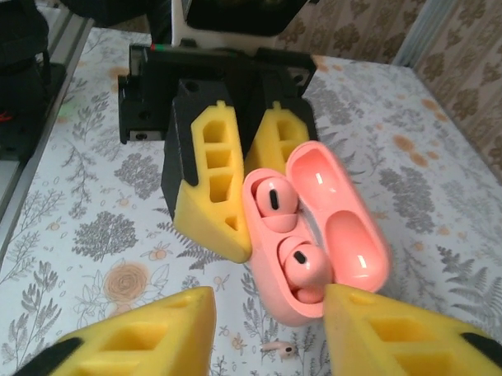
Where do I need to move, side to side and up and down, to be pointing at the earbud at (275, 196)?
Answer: right: 0.003 m, then up: 0.016 m
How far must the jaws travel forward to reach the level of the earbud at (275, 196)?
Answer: about 0.034 m
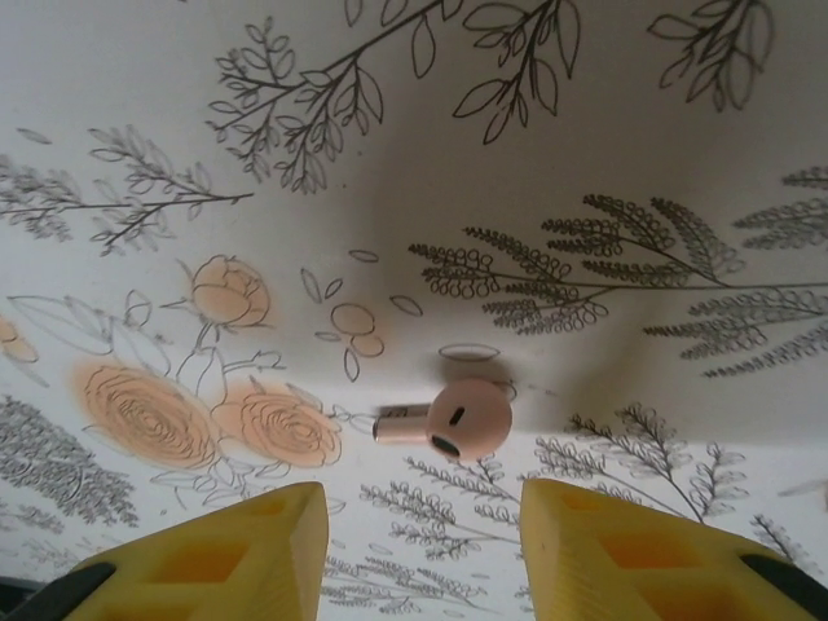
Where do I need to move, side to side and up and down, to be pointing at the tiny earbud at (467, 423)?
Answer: right: 0.008 m, then up: 0.013 m
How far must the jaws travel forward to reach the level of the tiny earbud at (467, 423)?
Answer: about 0.007 m
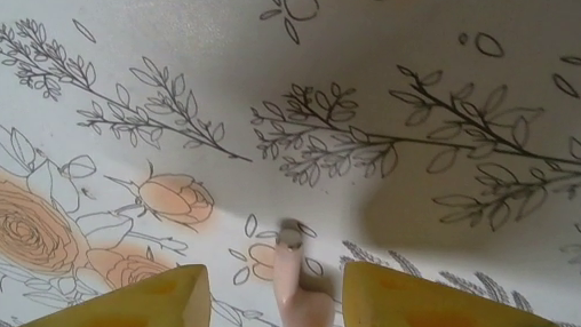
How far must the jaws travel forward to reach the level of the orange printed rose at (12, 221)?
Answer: about 0.035 m
